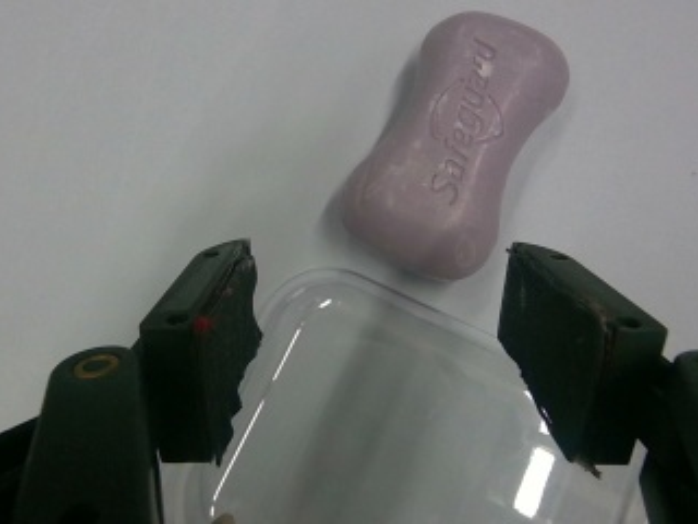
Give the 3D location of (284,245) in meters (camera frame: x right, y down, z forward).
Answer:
(-0.023, -0.006, 0.171)

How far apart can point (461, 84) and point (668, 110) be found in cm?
8.6

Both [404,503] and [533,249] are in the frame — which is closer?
[533,249]

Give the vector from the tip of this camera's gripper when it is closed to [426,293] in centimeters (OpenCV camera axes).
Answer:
(2.0, 0.3, 5.0)

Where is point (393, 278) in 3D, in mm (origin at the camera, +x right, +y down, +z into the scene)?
(15, 6, 166)

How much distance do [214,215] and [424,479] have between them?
4.59 inches

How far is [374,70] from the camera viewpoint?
0.613ft

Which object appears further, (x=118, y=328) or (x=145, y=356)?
(x=118, y=328)

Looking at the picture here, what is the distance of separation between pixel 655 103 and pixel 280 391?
6.72 inches

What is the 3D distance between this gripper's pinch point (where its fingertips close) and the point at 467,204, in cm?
4.6

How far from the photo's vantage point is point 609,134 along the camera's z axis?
0.174m

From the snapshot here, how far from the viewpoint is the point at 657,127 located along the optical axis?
17.4 centimetres

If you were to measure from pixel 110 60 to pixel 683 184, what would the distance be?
228 mm

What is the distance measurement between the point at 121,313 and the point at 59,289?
0.087ft

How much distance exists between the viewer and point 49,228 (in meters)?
0.179

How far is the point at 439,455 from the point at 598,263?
8.4 cm

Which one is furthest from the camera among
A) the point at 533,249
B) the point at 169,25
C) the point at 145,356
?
the point at 169,25

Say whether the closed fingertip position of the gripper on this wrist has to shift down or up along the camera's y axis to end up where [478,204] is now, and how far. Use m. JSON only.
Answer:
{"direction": "up", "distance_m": 0.025}

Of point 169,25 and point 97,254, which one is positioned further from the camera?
point 169,25

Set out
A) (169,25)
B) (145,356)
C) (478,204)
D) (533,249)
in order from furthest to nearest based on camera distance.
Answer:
(169,25)
(478,204)
(533,249)
(145,356)

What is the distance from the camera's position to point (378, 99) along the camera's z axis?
0.603 ft

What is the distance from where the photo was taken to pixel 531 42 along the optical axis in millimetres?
151

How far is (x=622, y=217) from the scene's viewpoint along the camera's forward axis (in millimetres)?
166

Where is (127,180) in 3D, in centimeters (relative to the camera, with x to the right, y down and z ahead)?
(-8.6, -3.2, 18.2)

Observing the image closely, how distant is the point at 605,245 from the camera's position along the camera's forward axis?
16.4 cm

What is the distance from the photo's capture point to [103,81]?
0.194 m

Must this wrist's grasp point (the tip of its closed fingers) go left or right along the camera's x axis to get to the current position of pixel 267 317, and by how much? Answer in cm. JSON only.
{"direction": "left", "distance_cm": 3.5}
